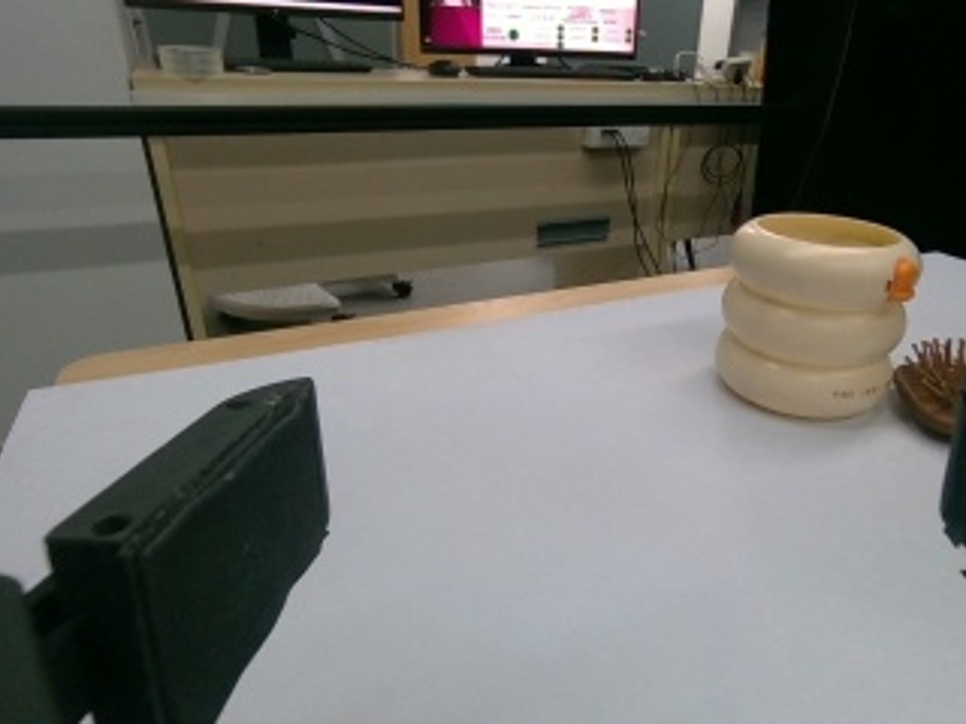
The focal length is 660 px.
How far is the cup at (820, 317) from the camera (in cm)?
35.0
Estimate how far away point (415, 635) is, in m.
0.225
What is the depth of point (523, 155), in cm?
154.9
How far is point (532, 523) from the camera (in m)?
0.282
